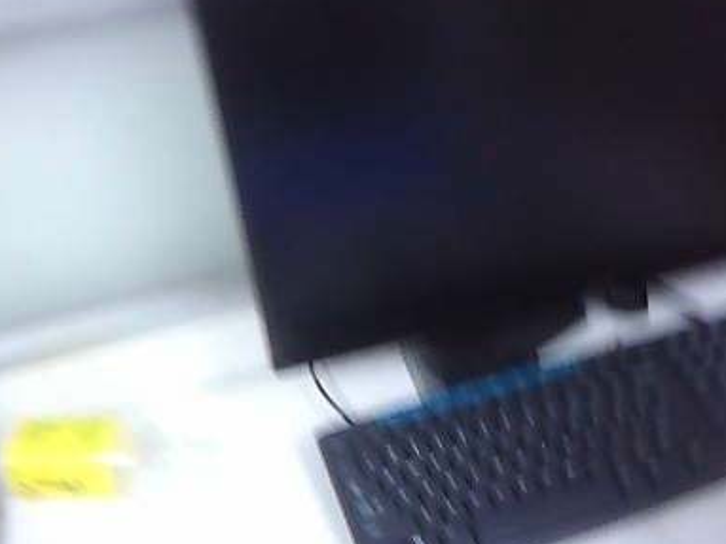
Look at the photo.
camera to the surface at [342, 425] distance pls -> The depth is 698 mm.
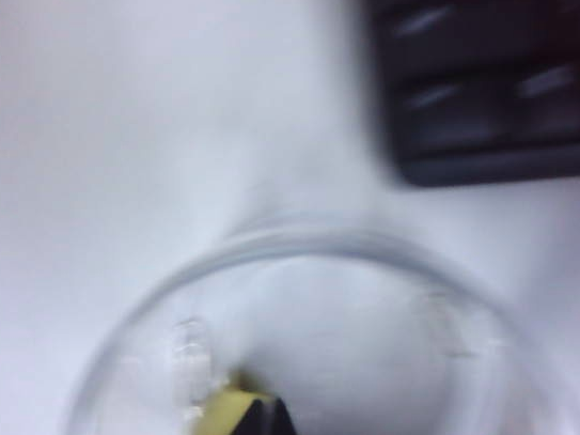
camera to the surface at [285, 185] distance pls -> The depth is 151 mm.
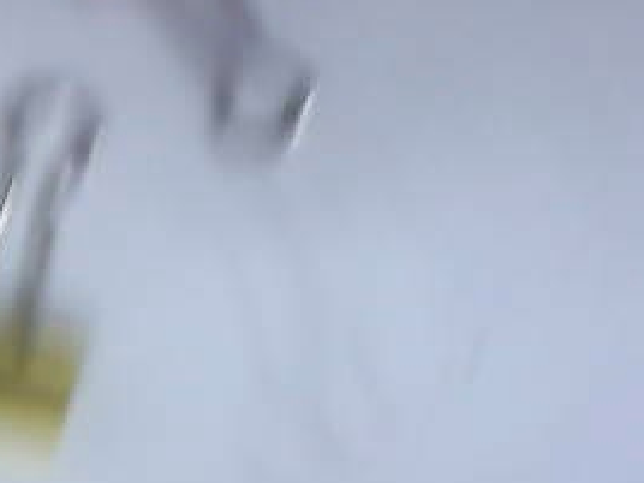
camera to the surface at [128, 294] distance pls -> The depth is 160 mm.
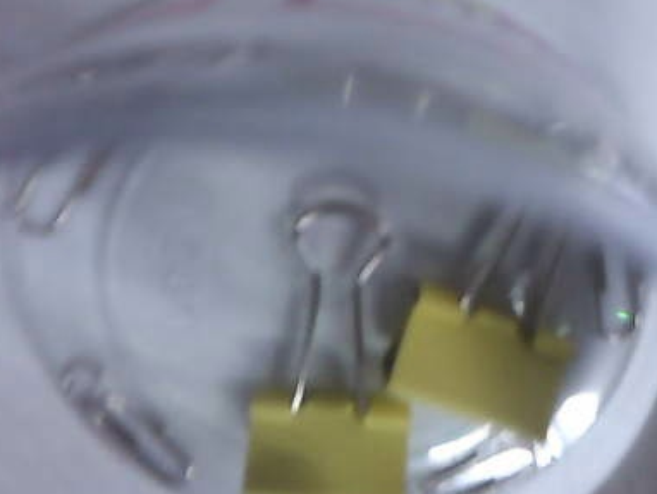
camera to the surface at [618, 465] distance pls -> The depth is 133 mm.
